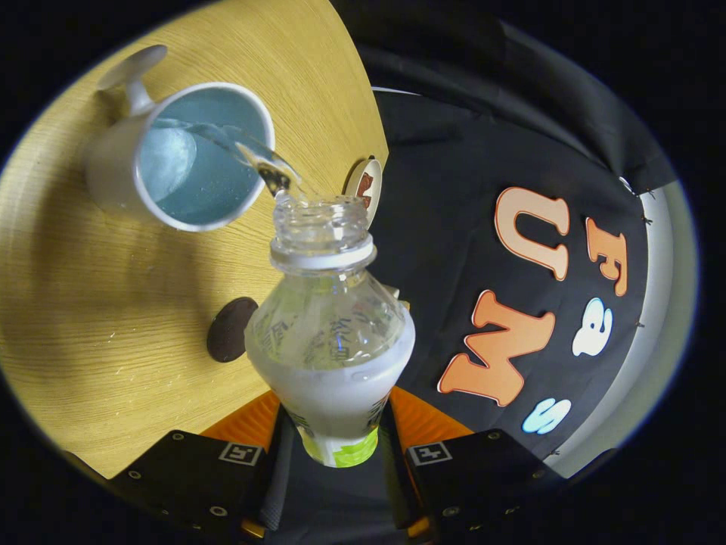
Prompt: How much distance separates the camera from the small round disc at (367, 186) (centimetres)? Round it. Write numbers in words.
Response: Fifty-two centimetres.

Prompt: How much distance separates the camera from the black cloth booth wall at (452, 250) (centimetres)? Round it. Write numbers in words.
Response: Sixty-eight centimetres.

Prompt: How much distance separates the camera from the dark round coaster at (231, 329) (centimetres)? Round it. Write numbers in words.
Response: Twenty-seven centimetres.

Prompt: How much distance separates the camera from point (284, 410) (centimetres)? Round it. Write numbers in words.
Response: Ten centimetres.

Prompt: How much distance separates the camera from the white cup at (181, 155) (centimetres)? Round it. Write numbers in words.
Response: Twelve centimetres.

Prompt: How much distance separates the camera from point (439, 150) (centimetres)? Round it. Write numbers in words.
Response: Seventy-three centimetres.

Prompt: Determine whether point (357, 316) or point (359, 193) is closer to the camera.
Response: Point (357, 316).

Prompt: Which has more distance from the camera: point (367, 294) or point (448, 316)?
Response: Point (448, 316).

